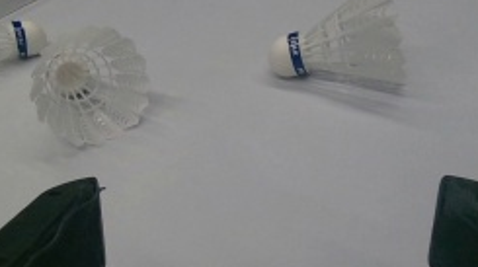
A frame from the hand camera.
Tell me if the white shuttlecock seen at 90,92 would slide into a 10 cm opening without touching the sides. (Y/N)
Y.
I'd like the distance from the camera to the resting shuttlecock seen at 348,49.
Approximately 23.7 cm.
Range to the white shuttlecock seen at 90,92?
Approximately 22.9 cm.
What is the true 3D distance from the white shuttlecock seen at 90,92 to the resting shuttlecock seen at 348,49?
Approximately 14.4 cm.
